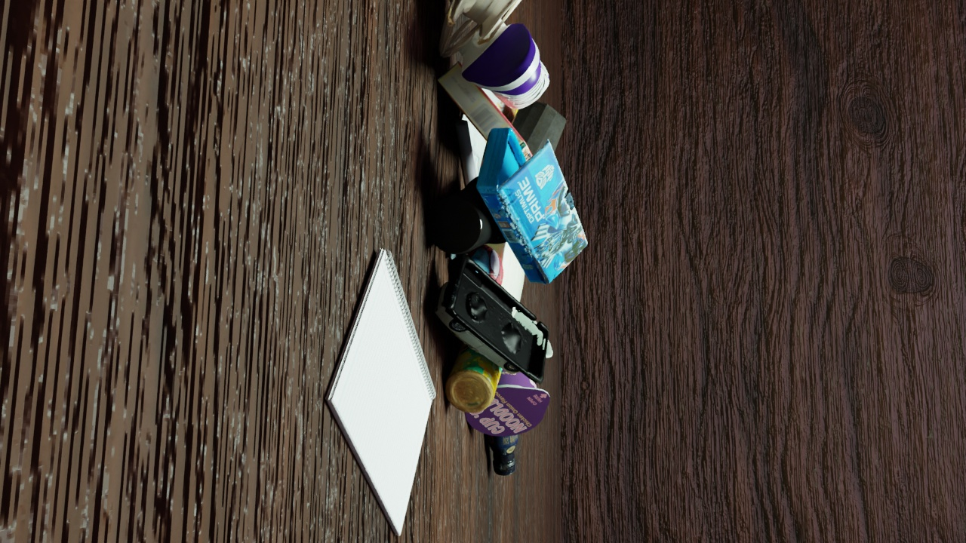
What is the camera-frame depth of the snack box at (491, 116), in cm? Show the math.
Edge pixels: (452, 67), (529, 157)
Actual span across the line of sight ≈ 16.5 cm
Span in the image = √((529 - 452)² + (157 - 67)²) = 118 px
Focal length ≈ 690 px
Depth = focal length × actual span / span in the image = 690 × 16.5 / 118 = 96.5 cm
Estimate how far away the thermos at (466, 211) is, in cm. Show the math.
Edge pixels: (474, 179), (502, 243)
Actual span across the line of sight ≈ 9.4 cm
Span in the image = √((502 - 474)² + (243 - 179)²) = 70 px
Depth = focal length × actual span / span in the image = 690 × 9.4 / 70 = 92.7 cm
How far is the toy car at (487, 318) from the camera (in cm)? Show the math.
Edge pixels: (442, 287), (543, 375)
Actual span across the line of sight ≈ 17.8 cm
Span in the image = √((543 - 442)² + (375 - 287)²) = 134 px
Depth = focal length × actual span / span in the image = 690 × 17.8 / 134 = 91.7 cm
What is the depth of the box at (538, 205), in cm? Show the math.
Edge pixels: (491, 129), (569, 264)
Actual span across the line of sight ≈ 20.1 cm
Span in the image = √((569 - 491)² + (264 - 129)²) = 156 px
Depth = focal length × actual span / span in the image = 690 × 20.1 / 156 = 88.9 cm
